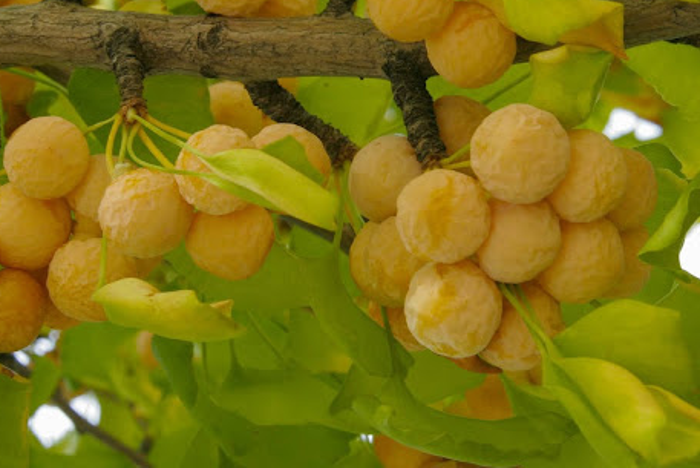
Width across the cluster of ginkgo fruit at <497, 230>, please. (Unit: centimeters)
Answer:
7.7 cm.
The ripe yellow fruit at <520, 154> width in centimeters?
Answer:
2.4 cm.
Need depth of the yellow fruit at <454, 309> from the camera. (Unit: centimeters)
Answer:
41.5 cm.
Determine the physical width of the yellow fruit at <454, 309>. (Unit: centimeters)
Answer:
2.4 cm.
